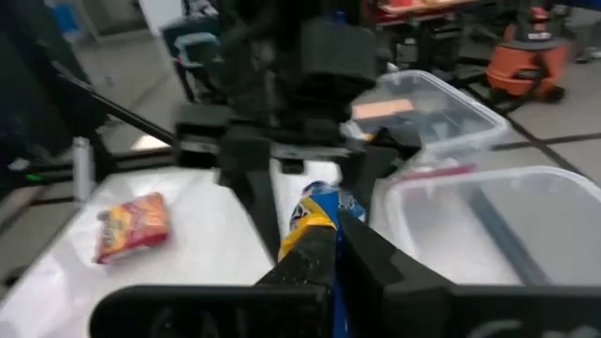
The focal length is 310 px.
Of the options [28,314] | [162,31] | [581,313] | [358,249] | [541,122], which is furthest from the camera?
[162,31]

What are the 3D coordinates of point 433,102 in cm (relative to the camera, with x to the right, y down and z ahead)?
(22.6, -11.7, 51.8)

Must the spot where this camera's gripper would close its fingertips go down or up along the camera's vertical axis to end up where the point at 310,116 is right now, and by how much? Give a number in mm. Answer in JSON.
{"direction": "up", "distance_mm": 58}

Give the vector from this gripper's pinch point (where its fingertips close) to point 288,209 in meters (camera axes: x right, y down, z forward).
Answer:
(-0.032, 0.048, 0.417)

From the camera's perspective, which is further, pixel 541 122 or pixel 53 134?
pixel 53 134

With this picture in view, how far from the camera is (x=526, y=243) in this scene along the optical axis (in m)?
0.379

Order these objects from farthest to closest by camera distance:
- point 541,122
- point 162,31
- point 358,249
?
1. point 162,31
2. point 541,122
3. point 358,249

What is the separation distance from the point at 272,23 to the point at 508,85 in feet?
8.622

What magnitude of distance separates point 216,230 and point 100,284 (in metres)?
0.182

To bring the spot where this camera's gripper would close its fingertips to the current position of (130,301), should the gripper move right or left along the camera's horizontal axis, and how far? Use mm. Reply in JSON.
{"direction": "left", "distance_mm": 31}

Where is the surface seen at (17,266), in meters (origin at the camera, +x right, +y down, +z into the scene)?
(-0.480, 0.161, 0.510)

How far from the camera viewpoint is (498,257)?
402mm

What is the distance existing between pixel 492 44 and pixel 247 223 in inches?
139.99

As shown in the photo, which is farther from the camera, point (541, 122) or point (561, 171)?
point (541, 122)

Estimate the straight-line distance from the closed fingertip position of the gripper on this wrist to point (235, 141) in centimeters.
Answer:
10.1

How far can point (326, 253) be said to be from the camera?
72 millimetres

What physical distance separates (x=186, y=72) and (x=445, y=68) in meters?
2.327

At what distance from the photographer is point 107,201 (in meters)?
0.617

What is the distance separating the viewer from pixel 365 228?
8.8 cm

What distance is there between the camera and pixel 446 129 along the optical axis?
0.496m

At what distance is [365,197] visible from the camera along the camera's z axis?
0.718 ft

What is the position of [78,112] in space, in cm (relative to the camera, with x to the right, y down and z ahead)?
(-45.3, -12.0, 61.1)

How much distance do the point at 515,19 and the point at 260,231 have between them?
288.8 cm

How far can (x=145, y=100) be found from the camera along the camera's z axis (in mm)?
3325

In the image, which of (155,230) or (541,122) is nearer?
(155,230)

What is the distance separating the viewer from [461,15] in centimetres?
282.3

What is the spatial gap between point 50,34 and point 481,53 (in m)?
3.932
